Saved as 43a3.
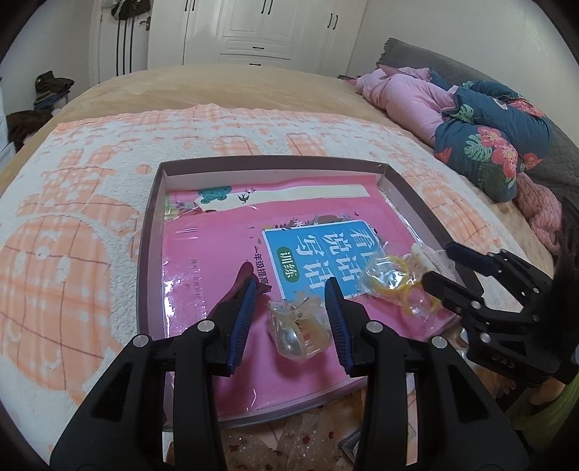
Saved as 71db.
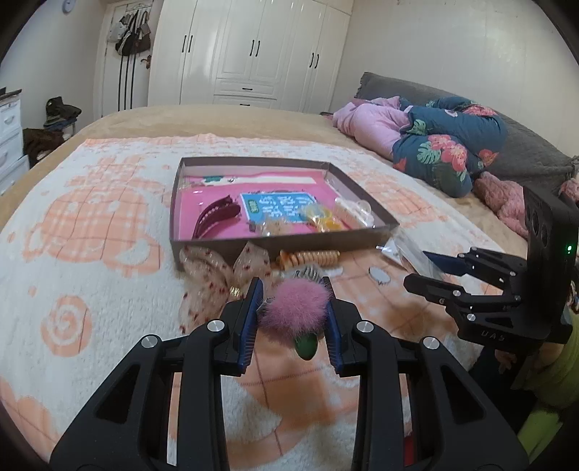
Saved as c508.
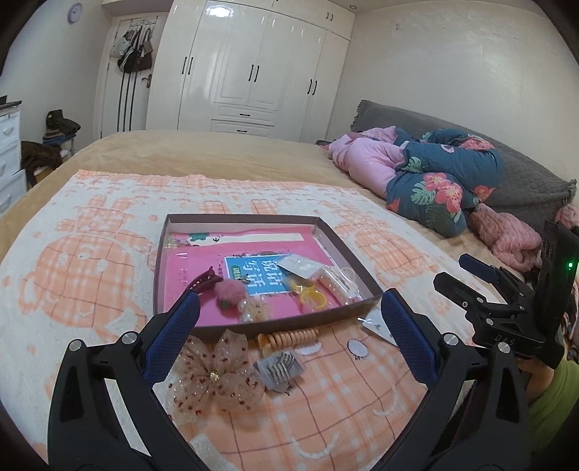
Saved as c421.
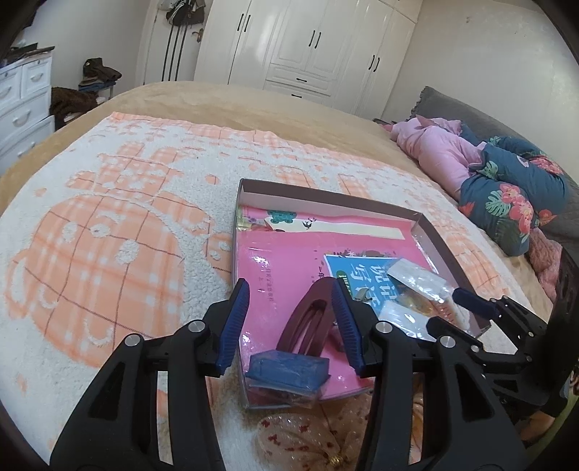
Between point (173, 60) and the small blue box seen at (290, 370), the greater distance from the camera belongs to point (173, 60).
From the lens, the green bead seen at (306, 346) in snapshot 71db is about 8.6 centimetres away.
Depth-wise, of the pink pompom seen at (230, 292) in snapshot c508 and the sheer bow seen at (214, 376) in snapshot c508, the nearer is the sheer bow.
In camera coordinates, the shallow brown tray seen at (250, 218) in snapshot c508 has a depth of 41.0 centimetres.
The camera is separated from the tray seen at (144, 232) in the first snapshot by 13.9 centimetres.
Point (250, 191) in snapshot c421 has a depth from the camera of 25.8 centimetres.
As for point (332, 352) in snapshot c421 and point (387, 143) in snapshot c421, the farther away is point (387, 143) in snapshot c421.
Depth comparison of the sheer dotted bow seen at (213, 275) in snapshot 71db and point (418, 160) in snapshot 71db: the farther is point (418, 160) in snapshot 71db.
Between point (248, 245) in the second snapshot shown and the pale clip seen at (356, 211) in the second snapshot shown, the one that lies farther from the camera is the pale clip seen at (356, 211) in the second snapshot shown.
